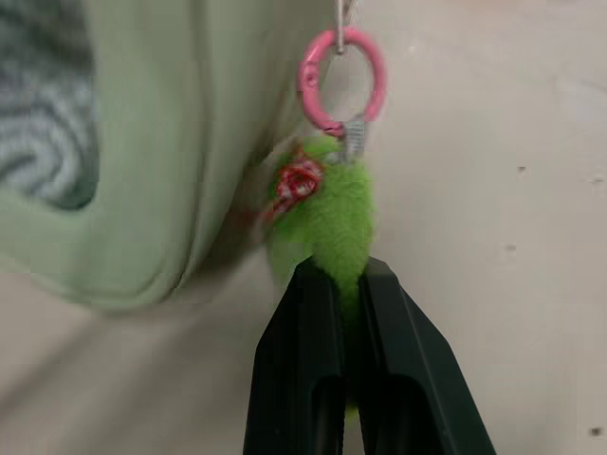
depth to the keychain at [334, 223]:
8.0 centimetres.
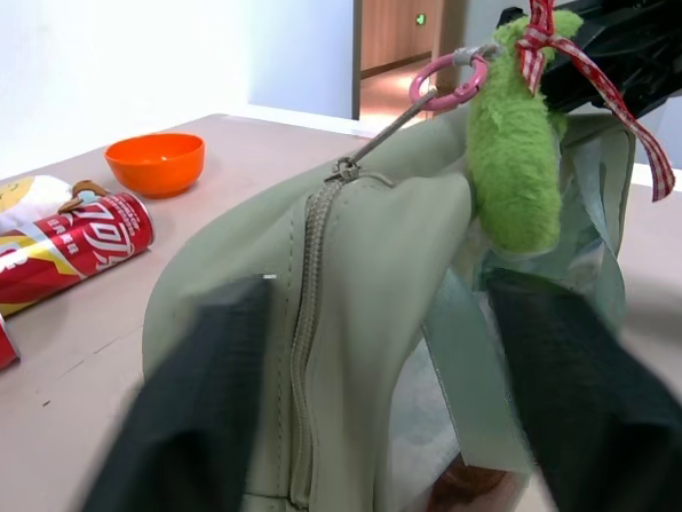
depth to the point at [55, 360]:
29.3 centimetres.
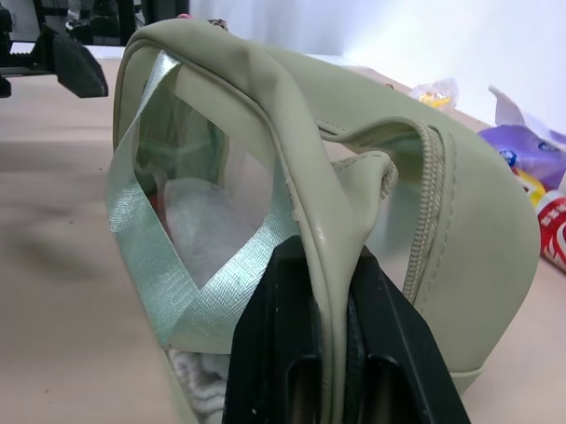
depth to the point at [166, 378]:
20.1 centimetres.
